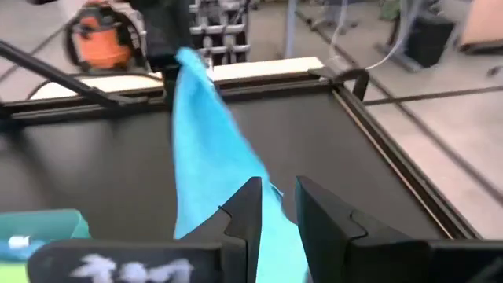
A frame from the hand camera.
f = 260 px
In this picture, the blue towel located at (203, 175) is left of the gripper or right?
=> Left, as far as I can tell.
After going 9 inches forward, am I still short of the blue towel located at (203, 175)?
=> no
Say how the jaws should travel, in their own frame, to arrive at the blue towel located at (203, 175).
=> Shift 2.2 inches to the left, 2.1 inches down and 4.4 inches forward.
